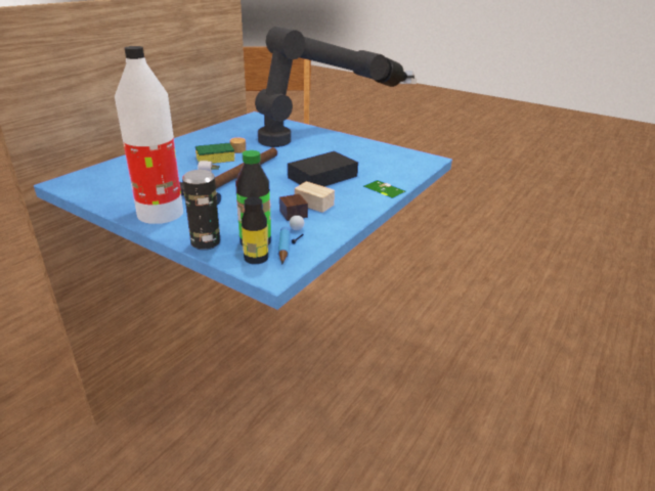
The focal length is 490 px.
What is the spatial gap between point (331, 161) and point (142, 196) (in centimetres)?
43.4

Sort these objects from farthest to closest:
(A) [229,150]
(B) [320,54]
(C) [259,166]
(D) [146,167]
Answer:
(B) [320,54], (A) [229,150], (D) [146,167], (C) [259,166]

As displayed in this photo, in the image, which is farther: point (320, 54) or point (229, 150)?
point (320, 54)

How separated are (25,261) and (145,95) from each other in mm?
1819

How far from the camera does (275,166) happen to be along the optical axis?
1.213 metres

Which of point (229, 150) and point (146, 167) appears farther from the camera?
point (229, 150)

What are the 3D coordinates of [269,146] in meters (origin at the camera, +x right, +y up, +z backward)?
(-0.155, 0.265, -1.325)

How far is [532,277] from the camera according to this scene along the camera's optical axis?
7.457 feet

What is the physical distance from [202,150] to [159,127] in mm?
338

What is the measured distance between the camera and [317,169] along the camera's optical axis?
3.628 ft

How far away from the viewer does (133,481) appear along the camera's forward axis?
135.9cm

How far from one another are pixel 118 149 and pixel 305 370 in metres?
0.945

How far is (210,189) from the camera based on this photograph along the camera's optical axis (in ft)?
2.686

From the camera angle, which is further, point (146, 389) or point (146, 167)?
point (146, 389)

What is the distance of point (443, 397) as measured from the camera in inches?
64.88

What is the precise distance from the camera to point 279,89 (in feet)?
4.171

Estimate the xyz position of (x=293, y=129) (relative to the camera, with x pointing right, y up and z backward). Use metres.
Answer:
(-0.101, 0.343, -1.460)

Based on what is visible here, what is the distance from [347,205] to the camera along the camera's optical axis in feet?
3.419

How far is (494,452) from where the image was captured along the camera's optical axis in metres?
1.472

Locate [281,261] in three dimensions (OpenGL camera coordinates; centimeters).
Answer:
(-7.6, -2.7, -82.9)

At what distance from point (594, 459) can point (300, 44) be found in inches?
56.74

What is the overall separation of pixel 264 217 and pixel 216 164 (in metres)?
0.463

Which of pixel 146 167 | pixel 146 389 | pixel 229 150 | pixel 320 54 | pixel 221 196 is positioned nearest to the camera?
pixel 146 167
